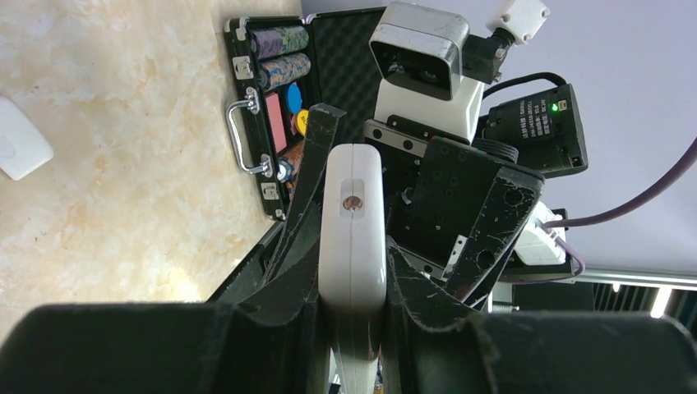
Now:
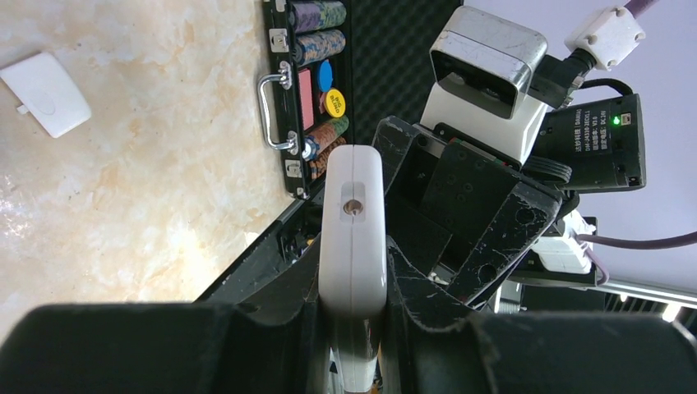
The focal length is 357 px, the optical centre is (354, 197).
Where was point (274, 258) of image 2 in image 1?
[259, 281]
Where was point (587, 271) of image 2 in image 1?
[562, 261]
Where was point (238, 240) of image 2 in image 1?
[219, 267]
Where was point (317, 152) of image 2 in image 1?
[292, 172]
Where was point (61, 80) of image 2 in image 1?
[19, 122]
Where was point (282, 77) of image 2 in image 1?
[249, 103]
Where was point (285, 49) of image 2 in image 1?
[250, 76]
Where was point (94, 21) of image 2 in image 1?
[51, 63]
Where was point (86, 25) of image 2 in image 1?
[43, 68]
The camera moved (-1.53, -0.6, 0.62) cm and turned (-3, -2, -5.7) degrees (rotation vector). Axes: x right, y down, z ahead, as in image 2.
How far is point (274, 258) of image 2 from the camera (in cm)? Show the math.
In image 1: (259, 281)
Lens distortion: small
Corrected for the turn = (259, 281) rotated by (3, 2, 5.7) degrees = (266, 252)
Parallax in x = 266 − 274 = -8 px, too small to triangulate
Depth ≈ 56.7 cm
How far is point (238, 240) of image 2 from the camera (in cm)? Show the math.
In image 1: (219, 267)
Lens distortion: small
Corrected for the turn = (219, 267) rotated by (3, 2, 5.7) degrees = (229, 234)
Parallax in x = 229 − 238 = -9 px, too small to triangulate
Depth ≈ 47.5 cm
